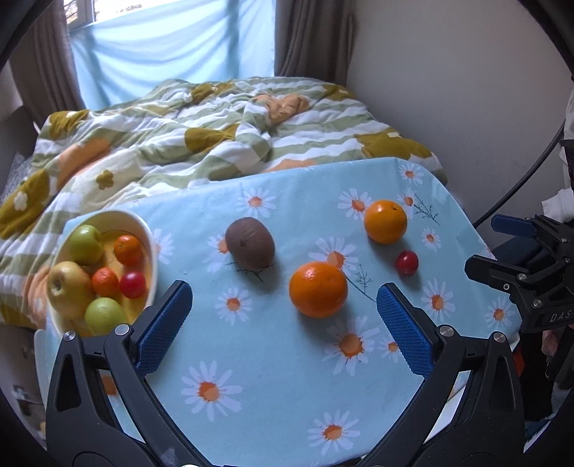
Assess if the point at (327,171) is at a larger distance from the camera than the point at (374,139).
Nope.
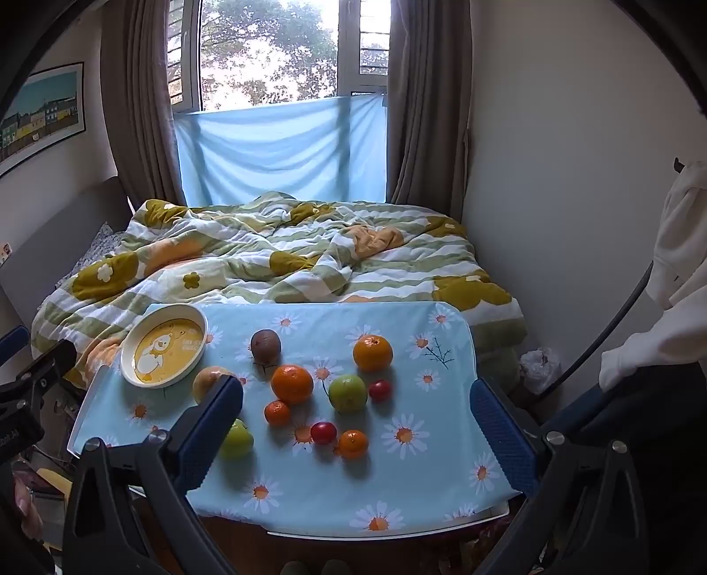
Assess if the point at (289,436) is at a larger distance from the camera than the point at (278,274).
Nope.
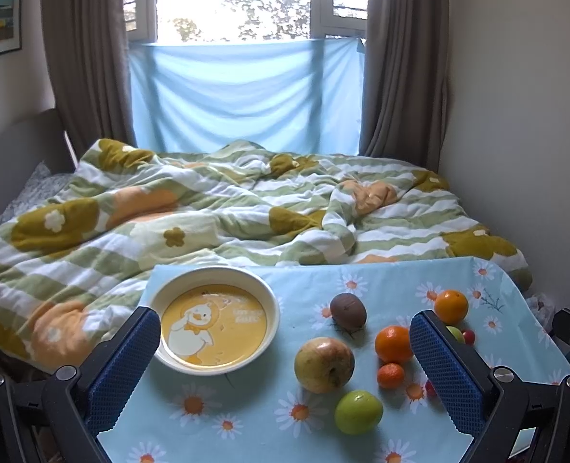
Assess if the point at (189,383) is at a larger distance from the camera than the point at (487,287).
Nope.
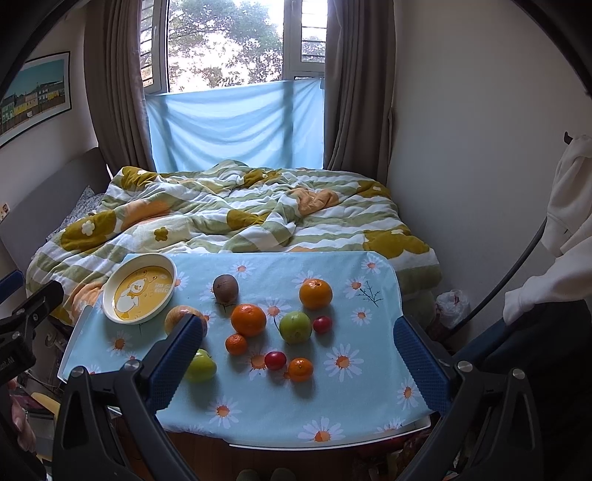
Assess if the point at (180,400) is at a larger distance from the camera than the point at (273,291).
Nope.
